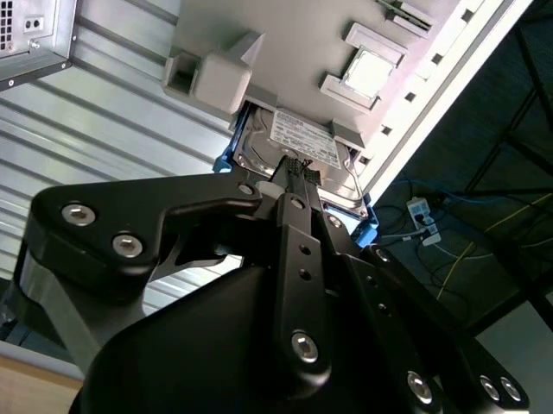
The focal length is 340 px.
(1) How far from the camera would you say point <79, 243> is, in meters? No need to be exact. Just the number.
Solution: 0.07
(2) Is point <427, 296> more than 0.05 m from where the picture was taken? Write 1 for yes and 0 for no.
Solution: 1
(3) How far back from the lens is point <104, 33>, in meters? No need to be exact. Just the number.
Solution: 0.32
(4) How far is point <118, 56> from where the picture was taken, in meters? No need to be exact. Just the number.
Solution: 0.33
(5) Do you think point <113, 35> or point <122, 145> is closer to the camera?
Solution: point <113, 35>
(6) From the camera, how far is point <495, 85>, in meters? No need to be exact. Just the number.
Solution: 1.07
